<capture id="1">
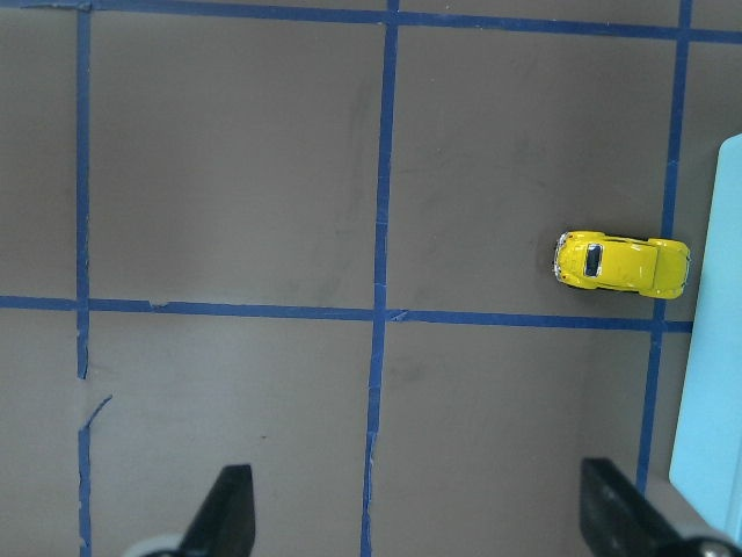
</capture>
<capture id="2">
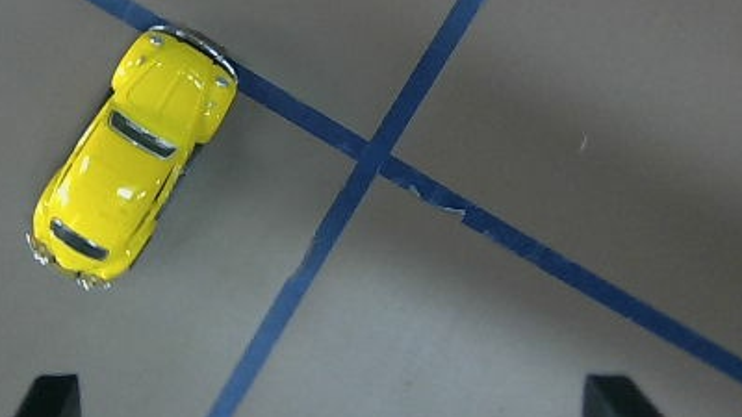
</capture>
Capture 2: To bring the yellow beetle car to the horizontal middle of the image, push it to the right.
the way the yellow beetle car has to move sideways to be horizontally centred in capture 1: left.
